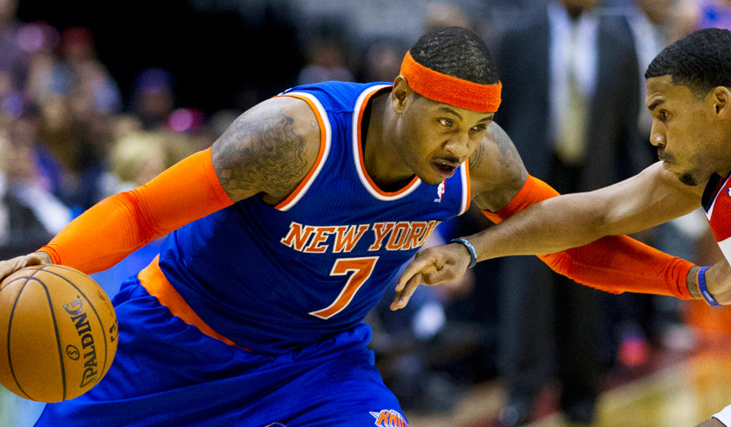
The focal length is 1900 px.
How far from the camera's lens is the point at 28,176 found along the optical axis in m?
13.2

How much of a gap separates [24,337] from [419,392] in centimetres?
735

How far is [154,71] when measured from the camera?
2096 centimetres

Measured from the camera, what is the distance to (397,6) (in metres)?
26.8

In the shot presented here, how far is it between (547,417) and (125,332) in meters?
6.49

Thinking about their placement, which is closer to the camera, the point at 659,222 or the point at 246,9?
the point at 659,222

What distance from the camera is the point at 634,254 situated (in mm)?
7315

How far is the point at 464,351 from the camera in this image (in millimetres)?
14048

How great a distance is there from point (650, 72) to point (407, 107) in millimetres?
796

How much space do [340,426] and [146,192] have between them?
3.48 ft

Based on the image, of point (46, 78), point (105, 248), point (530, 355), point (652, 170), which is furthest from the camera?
point (46, 78)

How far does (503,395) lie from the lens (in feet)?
45.2

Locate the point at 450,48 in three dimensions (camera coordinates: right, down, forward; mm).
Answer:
(272, -527, 6071)

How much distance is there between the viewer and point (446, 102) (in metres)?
5.97

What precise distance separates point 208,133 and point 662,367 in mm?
4523

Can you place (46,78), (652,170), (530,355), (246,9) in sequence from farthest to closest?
(246,9), (46,78), (530,355), (652,170)

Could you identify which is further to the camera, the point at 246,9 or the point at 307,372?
the point at 246,9

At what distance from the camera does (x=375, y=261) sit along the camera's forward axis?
665 centimetres

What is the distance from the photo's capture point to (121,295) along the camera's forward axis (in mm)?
7138

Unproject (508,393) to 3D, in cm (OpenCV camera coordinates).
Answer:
(93, 117, 1238)

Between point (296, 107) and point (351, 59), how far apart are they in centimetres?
1633

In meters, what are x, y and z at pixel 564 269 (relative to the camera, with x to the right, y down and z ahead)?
(0.80, 0.23, 7.68)
